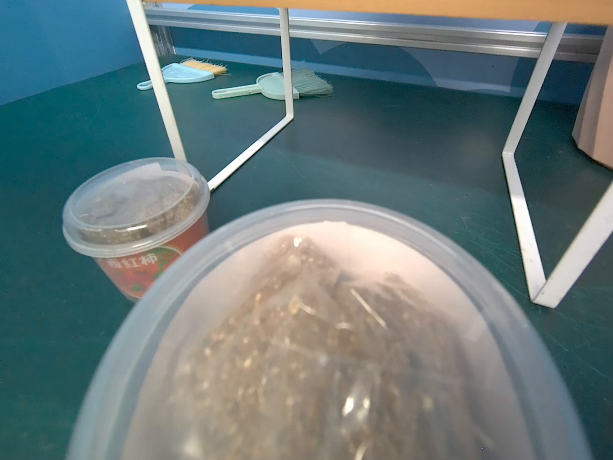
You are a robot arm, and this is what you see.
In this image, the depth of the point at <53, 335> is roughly 0.190 m.
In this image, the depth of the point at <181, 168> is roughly 0.214 m.
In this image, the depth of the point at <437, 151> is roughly 0.367 m.
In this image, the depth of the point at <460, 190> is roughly 0.303 m.
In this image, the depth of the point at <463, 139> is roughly 0.390 m.
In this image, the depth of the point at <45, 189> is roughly 0.308 m.
